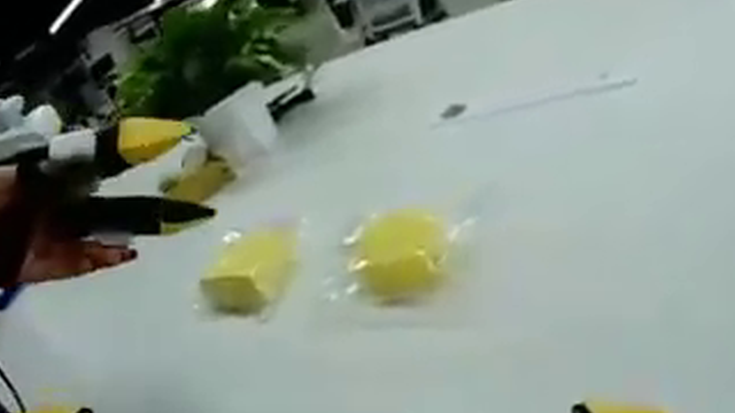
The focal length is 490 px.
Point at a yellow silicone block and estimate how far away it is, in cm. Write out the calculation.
Location: (403, 248)
Endpoints: (354, 254), (446, 254)
Size in pixels = 446 - 354 = 92 px
Physical size ≈ 7.8 cm
Distance = focal length · physical size / size in pixels = 490 · 7.8 / 92 = 41.5 cm
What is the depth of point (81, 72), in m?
5.377
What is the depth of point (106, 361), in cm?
54.4
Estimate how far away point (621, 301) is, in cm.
26.8
